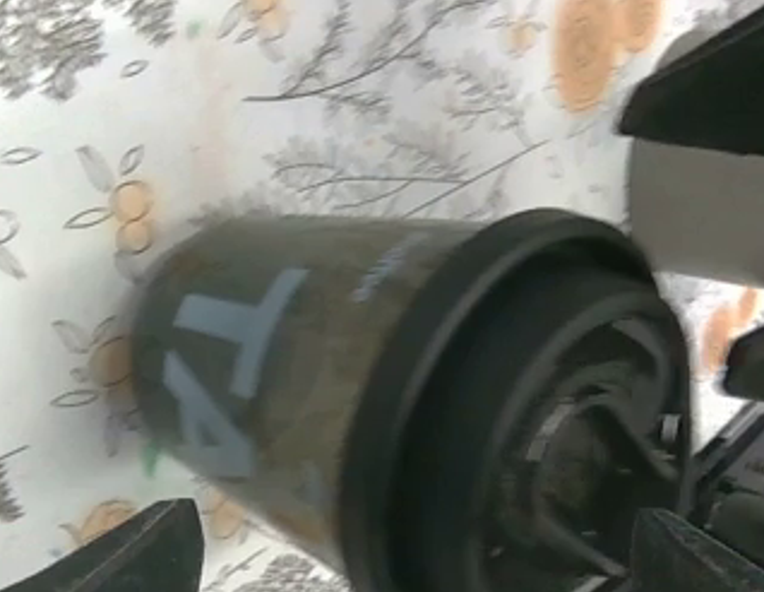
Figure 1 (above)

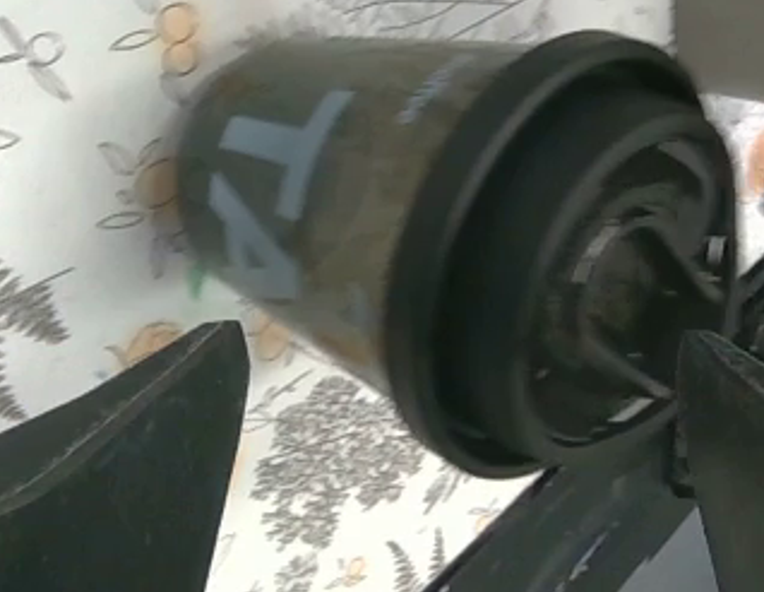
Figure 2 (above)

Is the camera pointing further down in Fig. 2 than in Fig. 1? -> Yes
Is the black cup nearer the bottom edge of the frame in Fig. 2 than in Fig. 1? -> No
